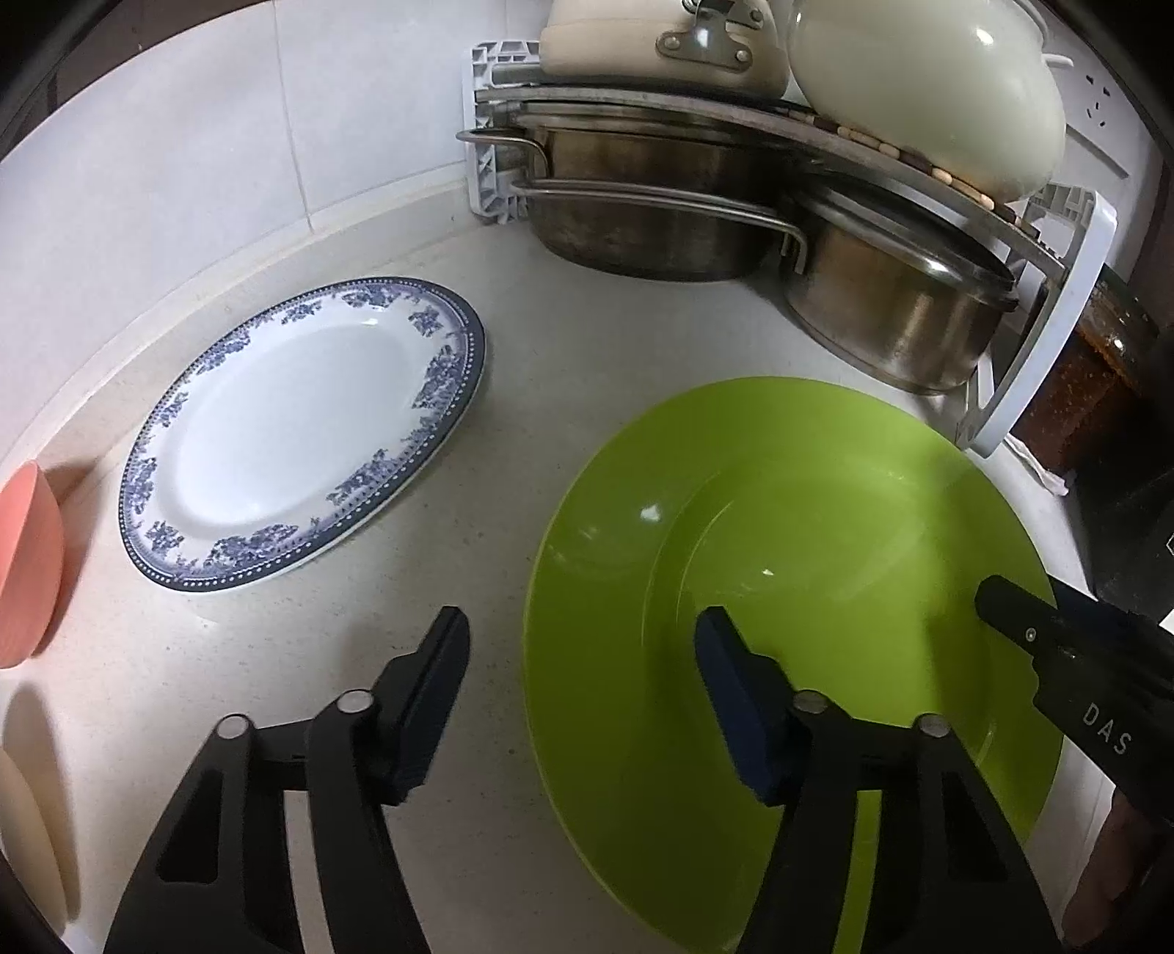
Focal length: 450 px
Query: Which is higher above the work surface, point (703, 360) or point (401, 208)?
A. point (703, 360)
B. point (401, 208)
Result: B.
